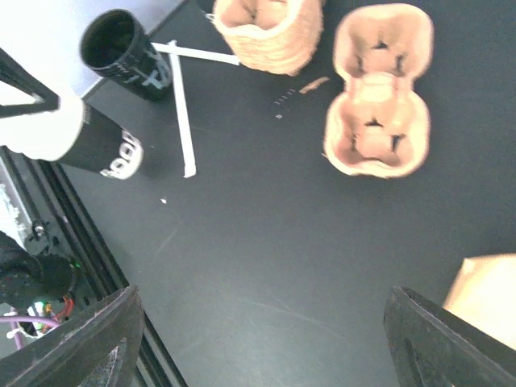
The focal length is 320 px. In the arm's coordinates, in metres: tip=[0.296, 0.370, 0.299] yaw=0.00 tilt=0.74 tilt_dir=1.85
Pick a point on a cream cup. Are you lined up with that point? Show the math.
Cream cup: at (40, 130)
Where the gripper would land if it went straight down: (324, 283)
Error right in the image ≈ -0.256 m
Error up in the image ≈ 0.149 m
Image right, in the arm's axes = (cos(yaw), sin(yaw)) = (cos(0.00), sin(0.00)) = (1.000, 0.000)
Image up, in the arm's axes = (-sin(yaw), cos(yaw)) = (0.000, 1.000)
Move = error right × image right + error up × image up = -0.256 × (1.000, 0.000) + 0.149 × (0.000, 1.000) = (-0.256, 0.149) m
Goal = tip + move = (0.296, 0.370) + (-0.256, 0.149) = (0.040, 0.519) m
Distance to move = √((-0.256)² + 0.149²) = 0.296 m
Lined up (within 0.02 m)? 0.296 ≥ 0.02, so no
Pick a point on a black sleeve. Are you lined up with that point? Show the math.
Black sleeve: at (114, 156)
Where the gripper would land if it went straight down: (324, 283)
Error right in the image ≈ -0.242 m
Error up in the image ≈ 0.154 m
Image right, in the arm's axes = (cos(yaw), sin(yaw)) = (cos(0.00), sin(0.00)) = (1.000, 0.000)
Image up, in the arm's axes = (-sin(yaw), cos(yaw)) = (0.000, 1.000)
Move = error right × image right + error up × image up = -0.242 × (1.000, 0.000) + 0.154 × (0.000, 1.000) = (-0.242, 0.154) m
Goal = tip + move = (0.296, 0.370) + (-0.242, 0.154) = (0.054, 0.524) m
Distance to move = √((-0.242)² + 0.154²) = 0.287 m
Lined up (within 0.02 m)? 0.287 ≥ 0.02, so no
